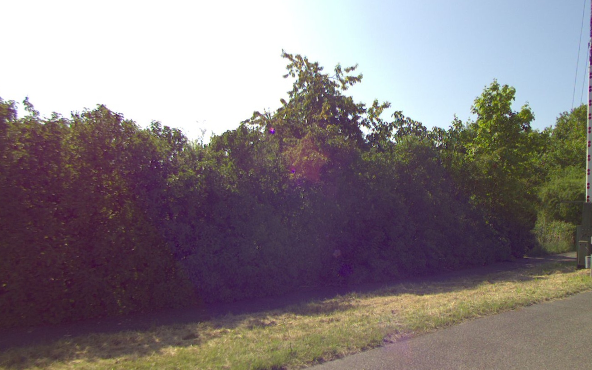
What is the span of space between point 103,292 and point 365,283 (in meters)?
6.45

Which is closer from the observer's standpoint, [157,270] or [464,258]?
[157,270]

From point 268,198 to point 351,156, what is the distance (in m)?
2.84

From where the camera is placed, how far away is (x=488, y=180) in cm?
1730

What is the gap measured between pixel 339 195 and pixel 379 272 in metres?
2.45

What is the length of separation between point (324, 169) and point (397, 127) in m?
7.13

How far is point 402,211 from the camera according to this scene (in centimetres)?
1407

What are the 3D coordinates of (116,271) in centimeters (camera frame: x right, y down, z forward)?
(-321, 150, 812)

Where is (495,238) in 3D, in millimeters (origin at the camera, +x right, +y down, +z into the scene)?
(8408, 2191, 18536)

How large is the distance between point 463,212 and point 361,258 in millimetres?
5464

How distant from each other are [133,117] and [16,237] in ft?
10.5

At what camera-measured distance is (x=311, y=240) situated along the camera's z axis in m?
11.9

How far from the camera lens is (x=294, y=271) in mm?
10635

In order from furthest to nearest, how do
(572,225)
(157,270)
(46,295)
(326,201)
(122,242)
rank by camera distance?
(572,225) → (326,201) → (157,270) → (122,242) → (46,295)

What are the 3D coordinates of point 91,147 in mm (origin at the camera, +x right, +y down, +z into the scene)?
(-3750, -657, 8474)

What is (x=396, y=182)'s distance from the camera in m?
15.0

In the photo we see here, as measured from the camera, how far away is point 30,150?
26.4ft

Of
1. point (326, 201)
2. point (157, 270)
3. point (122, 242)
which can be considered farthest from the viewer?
point (326, 201)

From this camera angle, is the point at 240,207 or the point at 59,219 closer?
the point at 59,219

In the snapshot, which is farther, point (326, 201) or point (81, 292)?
point (326, 201)

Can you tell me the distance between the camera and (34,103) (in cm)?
931

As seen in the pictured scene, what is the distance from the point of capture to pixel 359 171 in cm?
1490

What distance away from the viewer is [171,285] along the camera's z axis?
9007 mm
